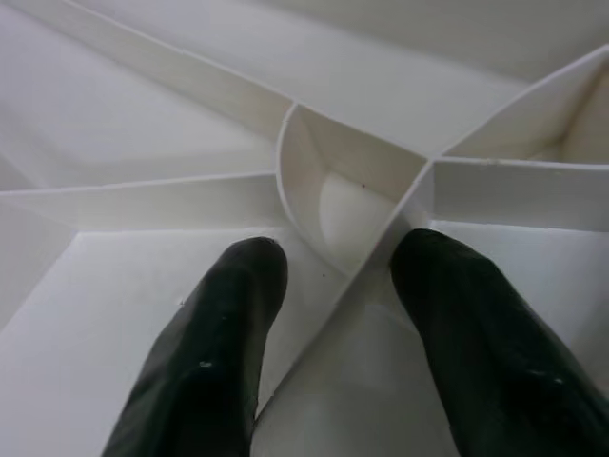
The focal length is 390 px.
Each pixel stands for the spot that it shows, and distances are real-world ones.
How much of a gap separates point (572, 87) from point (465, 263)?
5.7 cm

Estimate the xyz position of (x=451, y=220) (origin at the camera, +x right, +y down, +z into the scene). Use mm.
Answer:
(40, -2, 108)

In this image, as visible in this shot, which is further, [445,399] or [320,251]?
[320,251]

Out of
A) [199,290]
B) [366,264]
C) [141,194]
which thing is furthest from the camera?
[141,194]

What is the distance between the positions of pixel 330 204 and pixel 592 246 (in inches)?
2.81

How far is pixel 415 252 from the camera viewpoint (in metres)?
0.086

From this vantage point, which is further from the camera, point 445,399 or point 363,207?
point 363,207

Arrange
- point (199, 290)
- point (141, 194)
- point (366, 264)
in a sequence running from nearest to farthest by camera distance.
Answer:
point (199, 290) < point (366, 264) < point (141, 194)

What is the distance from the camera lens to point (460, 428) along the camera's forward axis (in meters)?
0.067

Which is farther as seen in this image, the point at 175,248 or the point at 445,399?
the point at 175,248

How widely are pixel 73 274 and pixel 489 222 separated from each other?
165 millimetres

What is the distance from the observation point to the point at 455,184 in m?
0.095

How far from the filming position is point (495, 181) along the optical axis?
90 millimetres

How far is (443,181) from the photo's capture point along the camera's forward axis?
0.312ft

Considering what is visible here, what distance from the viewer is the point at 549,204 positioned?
0.305ft

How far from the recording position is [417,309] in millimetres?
84

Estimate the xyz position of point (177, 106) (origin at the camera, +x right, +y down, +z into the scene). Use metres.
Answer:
(-0.065, -0.061, 0.193)

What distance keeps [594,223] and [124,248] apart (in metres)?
0.161

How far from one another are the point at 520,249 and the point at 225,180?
8.5 cm

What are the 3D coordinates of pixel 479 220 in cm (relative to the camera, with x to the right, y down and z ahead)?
(4.7, -0.2, 10.6)

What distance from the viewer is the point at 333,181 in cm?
12.8

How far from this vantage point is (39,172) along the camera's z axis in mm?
194

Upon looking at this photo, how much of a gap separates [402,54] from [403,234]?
7.7cm
